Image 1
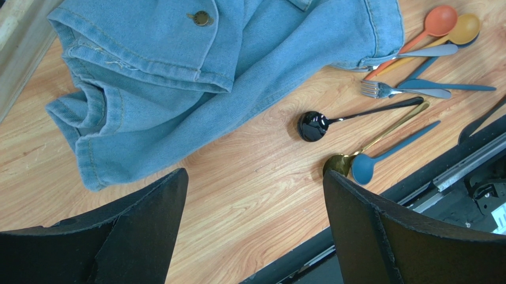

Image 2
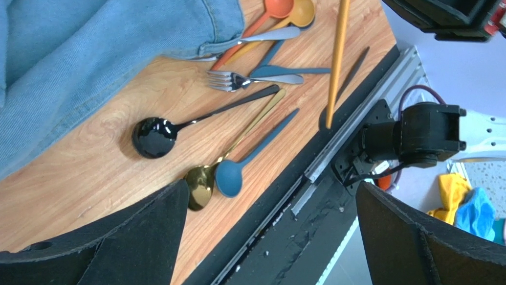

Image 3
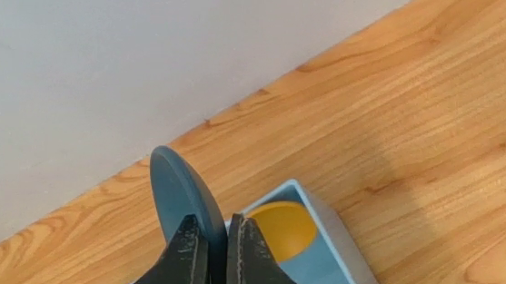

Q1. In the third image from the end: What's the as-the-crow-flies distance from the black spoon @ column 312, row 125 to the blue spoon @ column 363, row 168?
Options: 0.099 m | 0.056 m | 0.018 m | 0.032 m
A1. 0.099 m

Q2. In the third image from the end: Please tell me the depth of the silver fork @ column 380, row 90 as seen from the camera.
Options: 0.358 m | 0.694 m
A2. 0.358 m

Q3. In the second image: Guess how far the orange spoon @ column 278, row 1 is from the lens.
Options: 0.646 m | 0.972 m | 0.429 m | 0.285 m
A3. 0.429 m

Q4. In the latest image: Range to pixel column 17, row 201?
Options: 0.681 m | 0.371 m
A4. 0.371 m

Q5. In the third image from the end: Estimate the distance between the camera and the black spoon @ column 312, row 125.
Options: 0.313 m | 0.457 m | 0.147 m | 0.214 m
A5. 0.313 m

